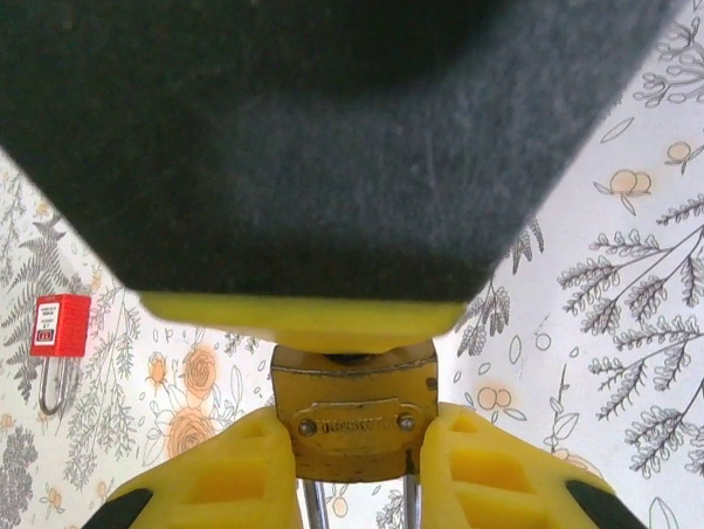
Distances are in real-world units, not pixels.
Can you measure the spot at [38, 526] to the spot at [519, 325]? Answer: 0.366 m
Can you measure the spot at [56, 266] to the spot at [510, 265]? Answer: 0.363 m
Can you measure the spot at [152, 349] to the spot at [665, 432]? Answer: 0.277 m
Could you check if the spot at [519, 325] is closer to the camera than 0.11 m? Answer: no
